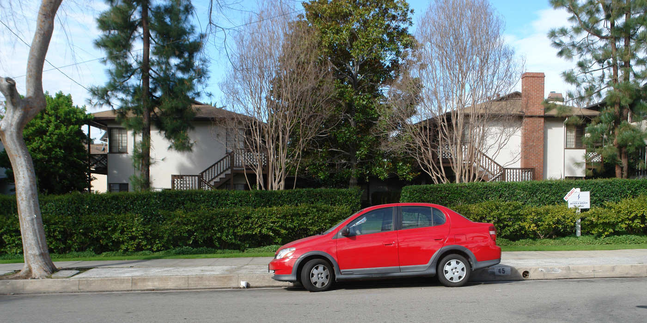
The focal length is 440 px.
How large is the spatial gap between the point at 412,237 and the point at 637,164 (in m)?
21.4

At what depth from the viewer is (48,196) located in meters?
14.0

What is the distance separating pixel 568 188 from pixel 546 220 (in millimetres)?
2499

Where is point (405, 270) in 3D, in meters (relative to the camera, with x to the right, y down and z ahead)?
(1.47, 1.94, 7.77)

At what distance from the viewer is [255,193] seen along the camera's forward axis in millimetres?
15242

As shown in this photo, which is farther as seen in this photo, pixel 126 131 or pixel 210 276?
pixel 126 131

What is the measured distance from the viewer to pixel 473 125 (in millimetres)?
16688

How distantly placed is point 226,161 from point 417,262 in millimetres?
16060

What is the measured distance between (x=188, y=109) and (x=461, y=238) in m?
15.4

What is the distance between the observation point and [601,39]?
20.0m

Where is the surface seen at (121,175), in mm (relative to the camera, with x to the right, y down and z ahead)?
(-10872, 758, 23453)

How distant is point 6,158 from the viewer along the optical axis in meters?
25.1

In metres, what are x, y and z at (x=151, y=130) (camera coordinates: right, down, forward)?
(-9.20, -1.67, 23.38)

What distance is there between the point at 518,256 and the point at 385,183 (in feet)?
59.3

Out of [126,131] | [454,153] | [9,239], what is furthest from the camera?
[126,131]

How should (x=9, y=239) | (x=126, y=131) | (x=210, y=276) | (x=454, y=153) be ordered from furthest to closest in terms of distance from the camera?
(x=126, y=131) > (x=454, y=153) > (x=9, y=239) > (x=210, y=276)

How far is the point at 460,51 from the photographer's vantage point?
52.7ft

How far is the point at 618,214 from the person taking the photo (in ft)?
44.6

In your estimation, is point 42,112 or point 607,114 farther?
point 42,112

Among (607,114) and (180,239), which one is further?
(607,114)

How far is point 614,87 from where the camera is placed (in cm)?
1941

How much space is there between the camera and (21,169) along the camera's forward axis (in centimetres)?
905

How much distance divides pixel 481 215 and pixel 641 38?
12.2 metres
